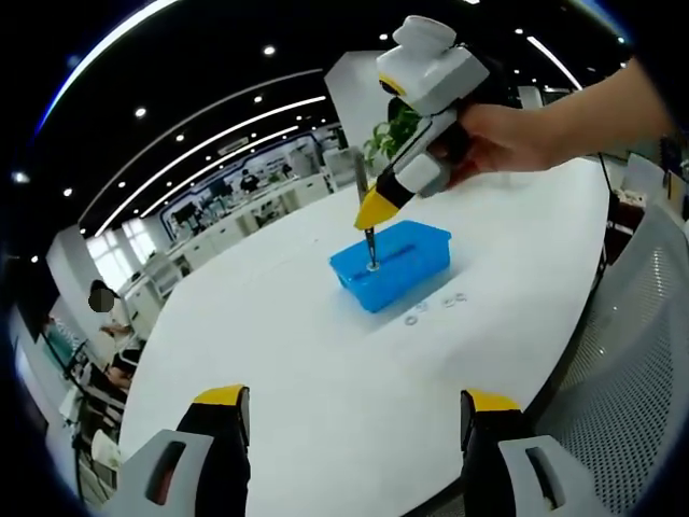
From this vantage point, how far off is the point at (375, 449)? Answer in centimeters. Roughly 16.1cm.
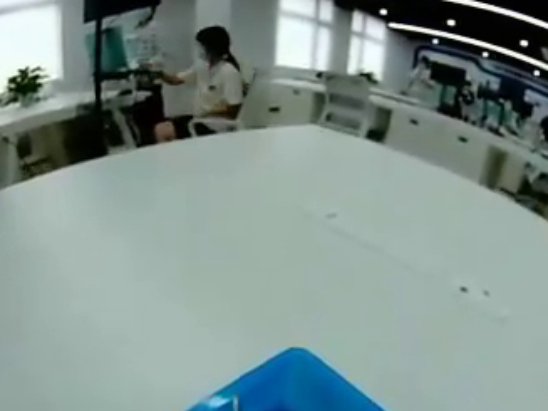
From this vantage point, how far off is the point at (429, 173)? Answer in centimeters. Roughly 80.1cm.
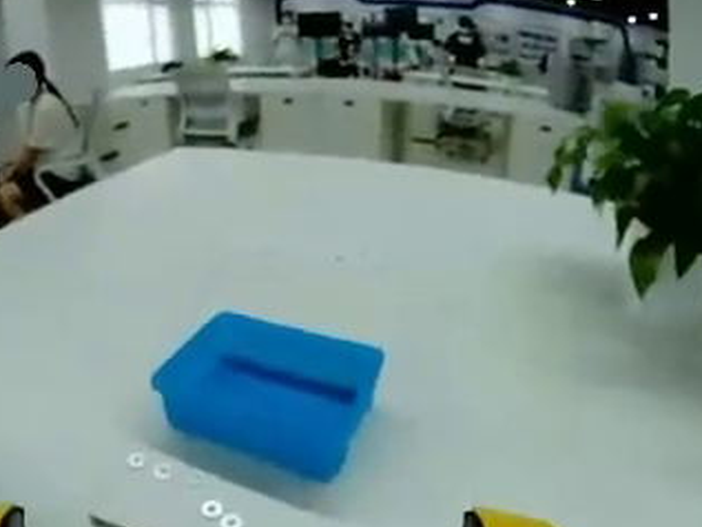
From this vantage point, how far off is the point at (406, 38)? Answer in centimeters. Roughly 512.6cm.
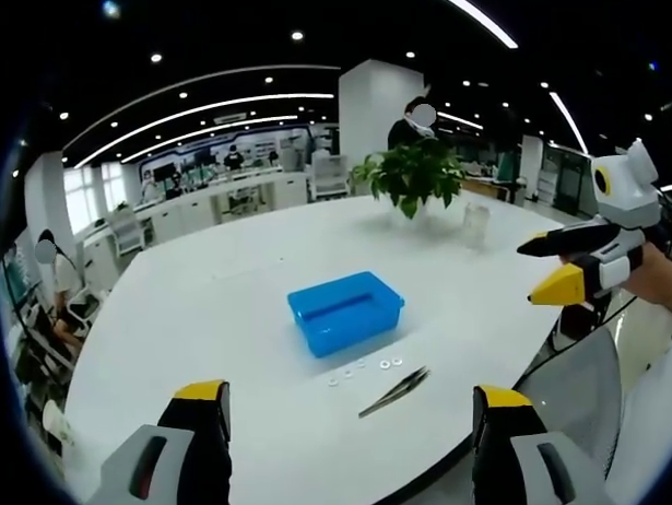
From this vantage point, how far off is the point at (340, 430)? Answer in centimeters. Roughly 21.8cm.
